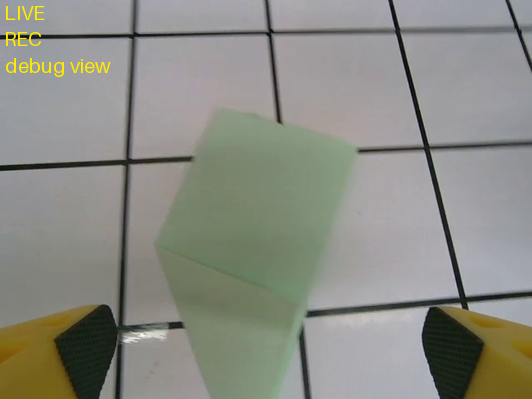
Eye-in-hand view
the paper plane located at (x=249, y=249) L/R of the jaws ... Left.
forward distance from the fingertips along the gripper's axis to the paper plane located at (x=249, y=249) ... 9.4cm.
